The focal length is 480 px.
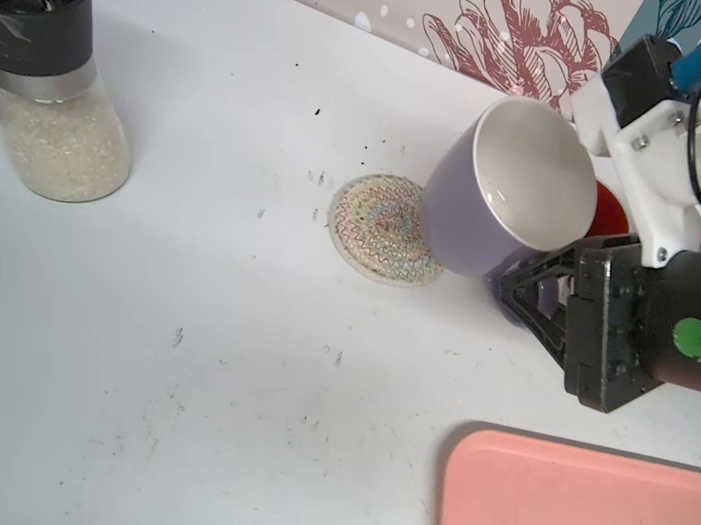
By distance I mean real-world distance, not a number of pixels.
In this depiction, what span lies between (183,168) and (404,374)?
0.220 meters

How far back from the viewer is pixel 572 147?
0.275m

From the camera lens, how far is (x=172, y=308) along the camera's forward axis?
1.133 feet

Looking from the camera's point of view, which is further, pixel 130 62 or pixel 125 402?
pixel 130 62

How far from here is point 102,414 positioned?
30.5 centimetres

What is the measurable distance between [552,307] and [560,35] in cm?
39.8

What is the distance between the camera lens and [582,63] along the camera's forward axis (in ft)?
1.792

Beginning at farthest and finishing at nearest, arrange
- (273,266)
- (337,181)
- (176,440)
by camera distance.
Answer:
(337,181) > (273,266) > (176,440)

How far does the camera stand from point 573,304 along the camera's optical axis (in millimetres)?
191

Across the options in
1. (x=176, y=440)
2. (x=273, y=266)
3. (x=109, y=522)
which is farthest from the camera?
(x=273, y=266)

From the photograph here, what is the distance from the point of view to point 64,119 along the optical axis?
33.0 cm

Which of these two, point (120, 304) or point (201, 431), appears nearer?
point (201, 431)

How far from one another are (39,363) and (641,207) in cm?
32.8

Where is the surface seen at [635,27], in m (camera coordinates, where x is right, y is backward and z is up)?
(0.322, -0.502, 0.251)

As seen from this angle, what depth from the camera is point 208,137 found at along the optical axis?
16.89 inches

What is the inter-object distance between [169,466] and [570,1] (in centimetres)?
54.7

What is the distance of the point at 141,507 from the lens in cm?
28.3

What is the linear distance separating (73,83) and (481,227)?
237mm

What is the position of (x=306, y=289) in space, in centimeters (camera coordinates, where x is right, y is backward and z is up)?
(-2.7, -36.9, -1.9)

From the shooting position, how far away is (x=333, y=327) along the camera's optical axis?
1.168 ft

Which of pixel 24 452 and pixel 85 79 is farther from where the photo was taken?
pixel 85 79

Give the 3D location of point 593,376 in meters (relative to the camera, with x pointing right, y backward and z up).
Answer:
(0.101, -0.183, -0.044)
